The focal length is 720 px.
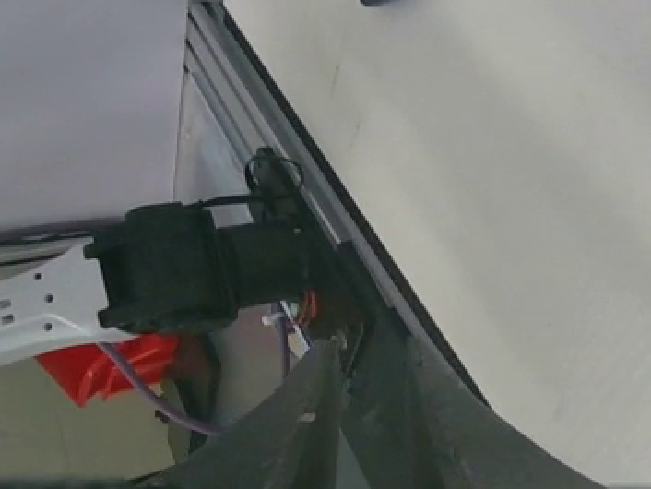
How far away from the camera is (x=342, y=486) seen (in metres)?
0.562

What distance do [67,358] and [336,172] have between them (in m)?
0.504

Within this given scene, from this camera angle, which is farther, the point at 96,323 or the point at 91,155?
the point at 91,155

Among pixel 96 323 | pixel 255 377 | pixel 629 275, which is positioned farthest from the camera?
pixel 255 377

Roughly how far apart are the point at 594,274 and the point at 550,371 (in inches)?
2.36

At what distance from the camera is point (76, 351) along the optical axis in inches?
33.85

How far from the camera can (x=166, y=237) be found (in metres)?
0.480

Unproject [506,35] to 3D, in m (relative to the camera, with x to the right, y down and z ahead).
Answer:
(0.084, -0.096, 0.330)

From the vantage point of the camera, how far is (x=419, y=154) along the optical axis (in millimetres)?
408

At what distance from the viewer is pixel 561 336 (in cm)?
32.7

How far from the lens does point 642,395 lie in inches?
11.30

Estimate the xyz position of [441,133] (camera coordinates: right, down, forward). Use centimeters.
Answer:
(6.3, -6.0, 38.7)

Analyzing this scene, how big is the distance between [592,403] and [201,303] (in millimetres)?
262

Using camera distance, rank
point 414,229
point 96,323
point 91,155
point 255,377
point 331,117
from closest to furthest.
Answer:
1. point 414,229
2. point 96,323
3. point 331,117
4. point 255,377
5. point 91,155

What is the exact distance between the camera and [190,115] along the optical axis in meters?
0.765

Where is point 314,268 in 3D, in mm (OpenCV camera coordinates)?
(-7, 18, 534)

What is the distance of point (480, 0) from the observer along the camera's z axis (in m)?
0.344

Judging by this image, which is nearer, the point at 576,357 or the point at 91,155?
the point at 576,357

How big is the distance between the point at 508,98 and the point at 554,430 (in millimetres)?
161

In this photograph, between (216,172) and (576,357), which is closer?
(576,357)

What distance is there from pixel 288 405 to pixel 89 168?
79.8cm

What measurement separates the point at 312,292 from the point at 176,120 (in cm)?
36.9

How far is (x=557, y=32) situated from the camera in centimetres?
30.2
